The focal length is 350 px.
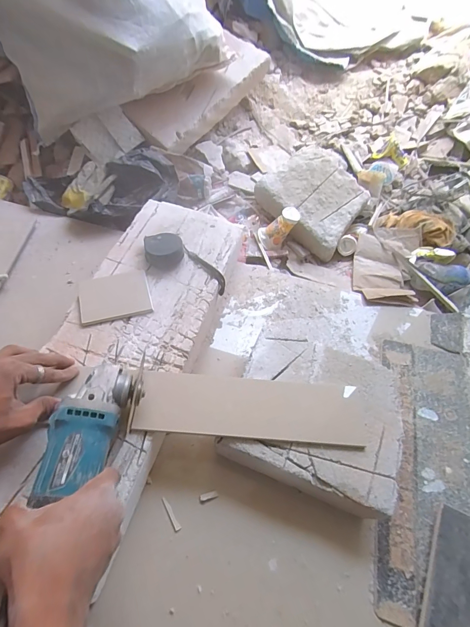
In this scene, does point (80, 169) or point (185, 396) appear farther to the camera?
point (80, 169)

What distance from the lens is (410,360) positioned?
594 mm

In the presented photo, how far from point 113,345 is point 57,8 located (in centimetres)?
67.9

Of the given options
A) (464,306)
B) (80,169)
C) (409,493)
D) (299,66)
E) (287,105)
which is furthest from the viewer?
(299,66)

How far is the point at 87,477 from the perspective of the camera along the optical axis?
13.79 inches

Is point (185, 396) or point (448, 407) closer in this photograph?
point (185, 396)

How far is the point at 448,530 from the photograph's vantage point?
0.434 m

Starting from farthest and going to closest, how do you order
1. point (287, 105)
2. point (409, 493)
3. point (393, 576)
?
point (287, 105) → point (409, 493) → point (393, 576)

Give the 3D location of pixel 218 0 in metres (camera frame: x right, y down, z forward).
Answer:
(-0.046, -0.873, 0.976)

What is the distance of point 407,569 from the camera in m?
0.428

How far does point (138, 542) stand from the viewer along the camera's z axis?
1.438 feet

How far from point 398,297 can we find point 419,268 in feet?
0.381

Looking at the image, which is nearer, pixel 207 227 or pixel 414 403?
pixel 414 403

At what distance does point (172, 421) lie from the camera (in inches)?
17.54

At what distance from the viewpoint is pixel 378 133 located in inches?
39.70

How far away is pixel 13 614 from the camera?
0.243 metres

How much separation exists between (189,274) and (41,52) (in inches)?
23.41

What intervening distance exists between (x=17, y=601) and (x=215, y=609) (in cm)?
24.7

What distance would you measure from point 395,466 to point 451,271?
464 mm

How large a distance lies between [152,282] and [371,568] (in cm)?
49.6

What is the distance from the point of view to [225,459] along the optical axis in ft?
1.626

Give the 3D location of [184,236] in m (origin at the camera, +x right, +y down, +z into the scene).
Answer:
(-0.093, -0.142, 0.644)

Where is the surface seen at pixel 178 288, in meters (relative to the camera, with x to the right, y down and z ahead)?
(-0.093, -0.040, 0.574)
